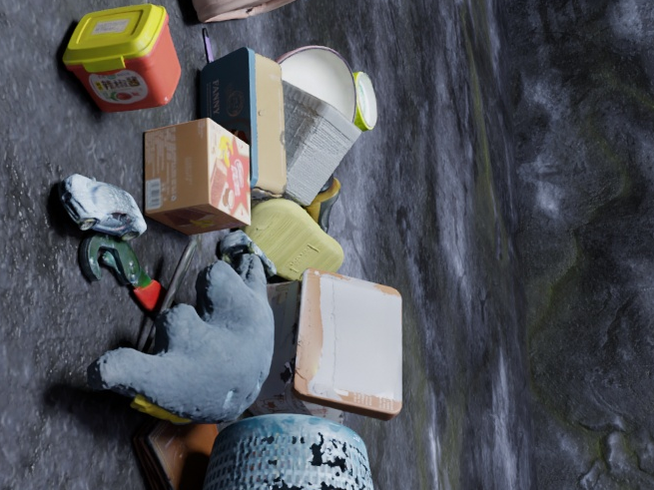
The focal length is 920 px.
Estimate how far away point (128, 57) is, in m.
0.810
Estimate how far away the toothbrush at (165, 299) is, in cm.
88.8
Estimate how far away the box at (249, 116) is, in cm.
104.8
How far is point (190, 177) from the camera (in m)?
0.917
